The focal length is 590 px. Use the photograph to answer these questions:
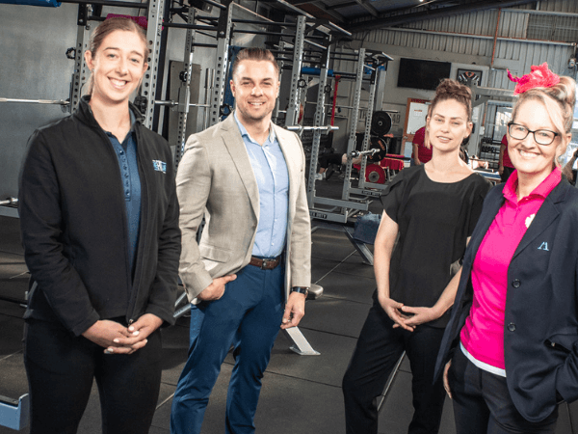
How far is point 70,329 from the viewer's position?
138 centimetres

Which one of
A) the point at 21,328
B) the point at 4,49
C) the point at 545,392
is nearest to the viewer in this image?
the point at 545,392

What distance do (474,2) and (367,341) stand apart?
615 inches

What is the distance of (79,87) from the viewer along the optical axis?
4.71m

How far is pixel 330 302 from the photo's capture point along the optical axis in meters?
4.83

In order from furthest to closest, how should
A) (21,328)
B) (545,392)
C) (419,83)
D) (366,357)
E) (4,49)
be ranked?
(419,83)
(4,49)
(21,328)
(366,357)
(545,392)

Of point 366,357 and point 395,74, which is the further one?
point 395,74

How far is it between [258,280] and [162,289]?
1.57ft

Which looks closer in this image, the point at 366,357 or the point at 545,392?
the point at 545,392

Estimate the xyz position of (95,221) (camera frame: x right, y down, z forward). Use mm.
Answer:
(-454, 10, 1411)

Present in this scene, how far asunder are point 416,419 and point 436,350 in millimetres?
256

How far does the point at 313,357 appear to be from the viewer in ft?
11.9

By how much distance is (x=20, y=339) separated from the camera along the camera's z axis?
3.53 meters

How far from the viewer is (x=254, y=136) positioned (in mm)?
2030

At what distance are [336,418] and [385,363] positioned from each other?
1.04 meters

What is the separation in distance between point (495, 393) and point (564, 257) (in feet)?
1.21

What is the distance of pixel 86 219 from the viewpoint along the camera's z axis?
140cm

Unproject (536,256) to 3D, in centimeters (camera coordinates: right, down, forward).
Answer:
(56, 9, 134)

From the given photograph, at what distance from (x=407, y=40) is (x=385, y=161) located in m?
6.54

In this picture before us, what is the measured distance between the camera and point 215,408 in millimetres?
2861

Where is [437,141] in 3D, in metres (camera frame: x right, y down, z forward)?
(0.49, -0.25, 1.92)

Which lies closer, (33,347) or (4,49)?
(33,347)

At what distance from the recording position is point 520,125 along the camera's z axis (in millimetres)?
1400
